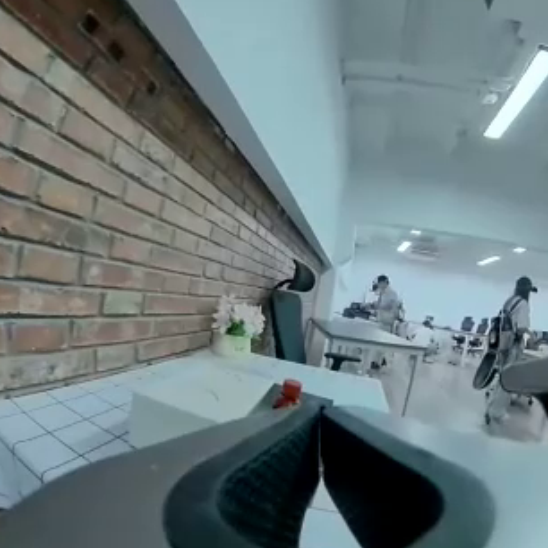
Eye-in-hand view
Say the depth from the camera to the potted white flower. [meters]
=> It's 0.840 m away.
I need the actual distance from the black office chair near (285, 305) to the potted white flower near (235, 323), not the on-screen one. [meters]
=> 0.663 m
